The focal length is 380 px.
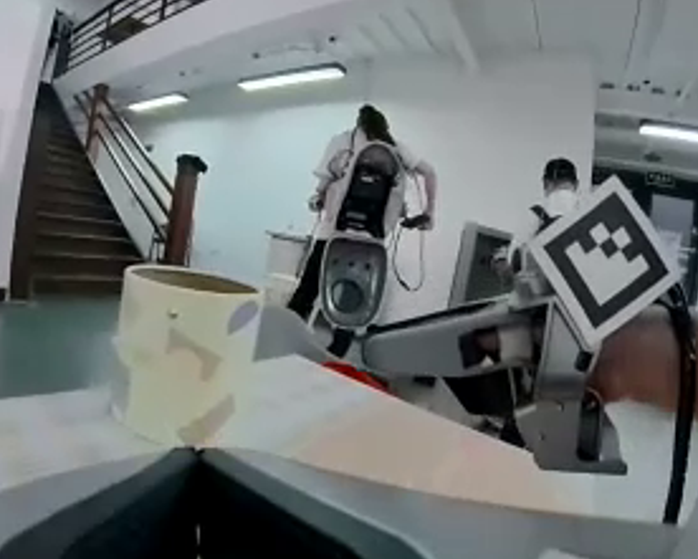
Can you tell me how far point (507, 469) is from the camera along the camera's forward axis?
1.816ft

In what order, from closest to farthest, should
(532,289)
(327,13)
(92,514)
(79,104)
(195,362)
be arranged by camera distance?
(92,514)
(532,289)
(195,362)
(327,13)
(79,104)

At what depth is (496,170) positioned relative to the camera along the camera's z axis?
3.144 meters

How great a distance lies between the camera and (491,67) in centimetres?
313.4

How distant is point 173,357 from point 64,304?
248.7 cm

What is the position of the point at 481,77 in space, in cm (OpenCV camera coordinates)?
(120.9, -164.8, 316.5)

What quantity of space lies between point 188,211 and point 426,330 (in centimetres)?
310.1

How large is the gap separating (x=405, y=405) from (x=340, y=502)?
26.20 inches

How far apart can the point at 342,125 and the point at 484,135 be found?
1.253m

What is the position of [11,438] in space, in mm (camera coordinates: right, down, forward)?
(-326, 176, 269)

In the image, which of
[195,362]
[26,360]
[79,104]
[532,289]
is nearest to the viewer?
[532,289]

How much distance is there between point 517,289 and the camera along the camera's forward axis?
23.7 centimetres

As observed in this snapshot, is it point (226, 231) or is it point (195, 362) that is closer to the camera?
point (195, 362)

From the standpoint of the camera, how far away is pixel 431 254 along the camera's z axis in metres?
3.309

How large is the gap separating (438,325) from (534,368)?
0.202ft

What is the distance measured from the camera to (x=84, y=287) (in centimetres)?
246.7

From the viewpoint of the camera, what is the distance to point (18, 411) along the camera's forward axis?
0.313 m

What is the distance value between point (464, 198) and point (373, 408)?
2.848 metres

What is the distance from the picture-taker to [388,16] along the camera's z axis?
277.4 centimetres

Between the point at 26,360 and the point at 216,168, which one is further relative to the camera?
the point at 216,168

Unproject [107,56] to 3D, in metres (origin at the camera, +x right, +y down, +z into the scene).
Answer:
(-2.673, -2.759, 3.499)

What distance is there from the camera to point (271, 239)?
135.41 inches

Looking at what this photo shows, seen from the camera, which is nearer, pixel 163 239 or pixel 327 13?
pixel 327 13
